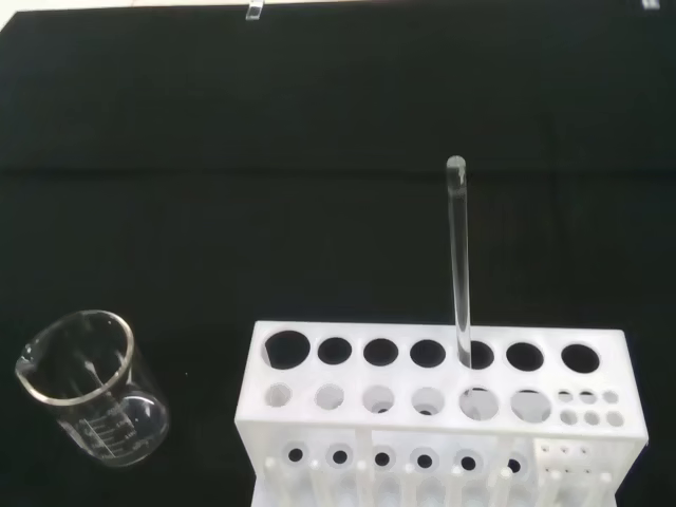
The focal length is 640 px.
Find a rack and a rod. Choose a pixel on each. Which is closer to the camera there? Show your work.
Rack: at (444, 413), depth ≈ 36.2 cm
Rod: at (458, 259), depth ≈ 31.1 cm
Depths: 31.1 < 36.2
Answer: rod
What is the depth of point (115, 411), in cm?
40.5
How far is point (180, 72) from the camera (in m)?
0.780
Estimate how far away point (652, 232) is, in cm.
56.1
